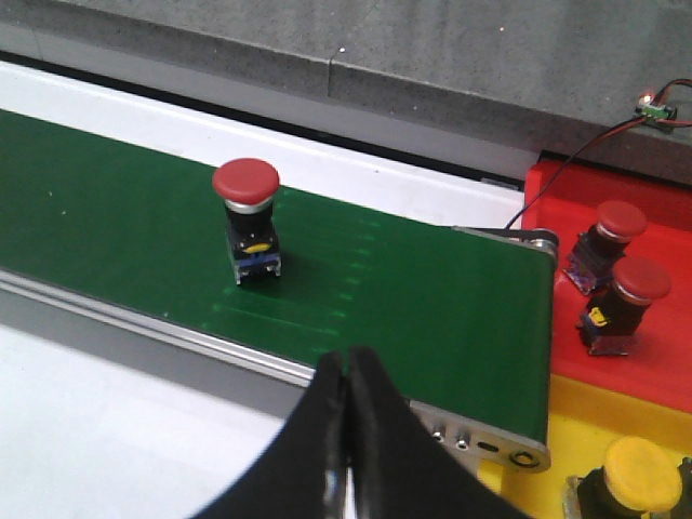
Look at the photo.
### in the photo, does the yellow button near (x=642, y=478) have to go down or up to get to the red tray near (x=654, y=373)?
Up

### Is the red tray near (x=654, y=373) at a larger or smaller distance from the camera than the yellow button? Say farther or closer.
Farther

### Does the red tray near (x=654, y=373) have to be shifted right or left in the frame to come in line with the gripper?
Left

### Should the gripper move right or left so that it ends up closer to the yellow button?
Right

